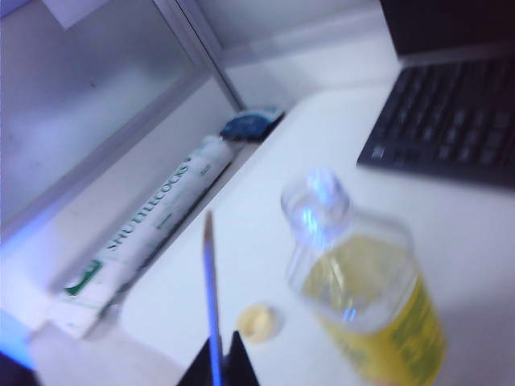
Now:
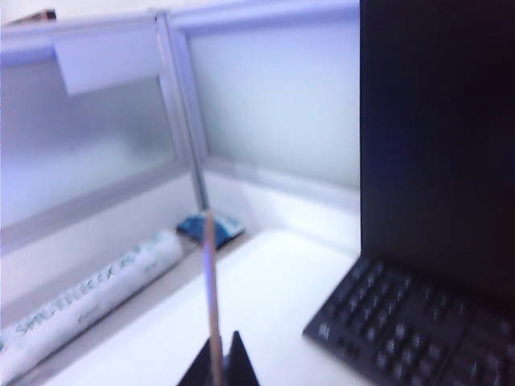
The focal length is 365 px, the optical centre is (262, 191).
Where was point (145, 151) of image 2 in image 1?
[161, 66]
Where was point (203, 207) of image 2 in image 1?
[240, 109]
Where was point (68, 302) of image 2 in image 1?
[143, 215]
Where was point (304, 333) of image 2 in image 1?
[358, 162]
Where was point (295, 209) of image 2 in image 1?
[324, 61]
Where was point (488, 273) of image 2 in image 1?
out of view
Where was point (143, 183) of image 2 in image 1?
[172, 98]
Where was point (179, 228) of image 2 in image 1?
[222, 133]
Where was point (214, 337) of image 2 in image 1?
on the gripper
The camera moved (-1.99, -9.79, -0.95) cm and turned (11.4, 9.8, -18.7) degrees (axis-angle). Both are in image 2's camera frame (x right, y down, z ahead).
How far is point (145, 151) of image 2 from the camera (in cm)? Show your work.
Match in image 1: (161, 66)
Lens distortion: small
Corrected for the turn = (161, 66) rotated by (-11.4, -9.8, 18.7) degrees = (134, 102)
Shift in y = 102 - 151 = -49 px
Pixels from centre = 102 - 191 = -89 px
Depth = (focal length * move down - pixels from centre * move ahead) / shift = (365 * (-9.79) - (-89) * (-0.95)) / (-49) = (-3573.35 - 84.55) / (-49) = -3657.9 / (-49) = 74.7 cm
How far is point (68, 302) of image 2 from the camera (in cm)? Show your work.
Match in image 1: (143, 215)
Lens distortion: small
Corrected for the turn = (143, 215) rotated by (-11.4, -9.8, 18.7) degrees = (52, 238)
Shift in y = 238 - 302 = -64 px
Pixels from centre = 238 - 191 = 47 px
Depth = (focal length * move down - pixels from centre * move ahead) / shift = (365 * (-9.79) - 47 * (-0.95)) / (-64) = (-3573.35 - (-44.65)) / (-64) = -3528.7 / (-64) = 55.1 cm
